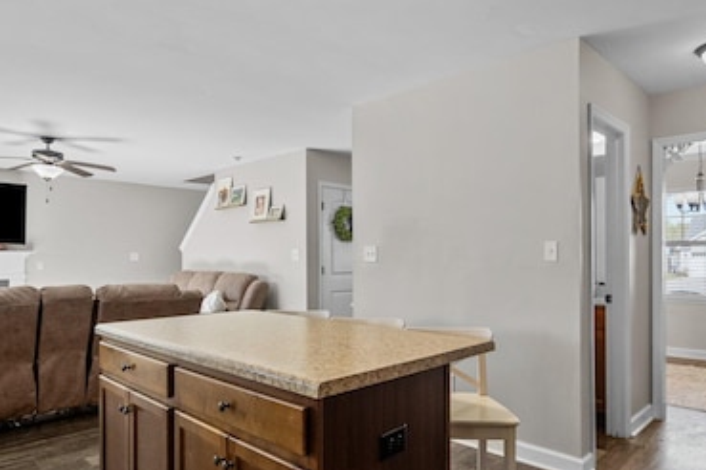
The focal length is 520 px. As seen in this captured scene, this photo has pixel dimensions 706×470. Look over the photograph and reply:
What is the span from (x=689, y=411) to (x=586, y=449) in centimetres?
170

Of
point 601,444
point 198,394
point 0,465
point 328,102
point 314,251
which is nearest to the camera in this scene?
point 198,394

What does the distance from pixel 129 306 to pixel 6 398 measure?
3.09ft

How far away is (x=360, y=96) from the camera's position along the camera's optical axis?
13.0 ft

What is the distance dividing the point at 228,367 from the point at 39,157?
4.62 metres

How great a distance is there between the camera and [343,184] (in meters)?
6.15

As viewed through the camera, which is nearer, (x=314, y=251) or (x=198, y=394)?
(x=198, y=394)

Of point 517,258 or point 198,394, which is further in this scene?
point 517,258

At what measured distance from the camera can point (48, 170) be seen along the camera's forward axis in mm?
5050

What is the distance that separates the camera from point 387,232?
3.83 meters

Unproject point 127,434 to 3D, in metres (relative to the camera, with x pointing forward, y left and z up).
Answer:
(1.99, 0.90, -0.80)

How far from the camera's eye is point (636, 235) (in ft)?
12.0

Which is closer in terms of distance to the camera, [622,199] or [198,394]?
[198,394]

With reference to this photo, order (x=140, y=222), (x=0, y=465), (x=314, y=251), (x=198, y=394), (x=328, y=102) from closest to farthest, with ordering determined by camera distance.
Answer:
(x=198, y=394), (x=0, y=465), (x=328, y=102), (x=314, y=251), (x=140, y=222)

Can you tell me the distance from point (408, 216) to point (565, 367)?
1426 mm

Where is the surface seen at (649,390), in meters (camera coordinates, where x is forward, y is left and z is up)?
(3.80, -2.16, -1.15)

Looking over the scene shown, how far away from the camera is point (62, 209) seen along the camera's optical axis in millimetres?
7335

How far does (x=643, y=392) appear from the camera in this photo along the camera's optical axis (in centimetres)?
373

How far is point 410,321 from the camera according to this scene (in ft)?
11.9

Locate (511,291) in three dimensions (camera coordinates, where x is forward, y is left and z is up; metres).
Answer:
(3.10, -0.93, -0.35)

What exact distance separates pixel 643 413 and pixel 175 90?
160 inches

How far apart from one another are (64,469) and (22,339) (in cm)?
102

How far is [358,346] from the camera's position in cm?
164
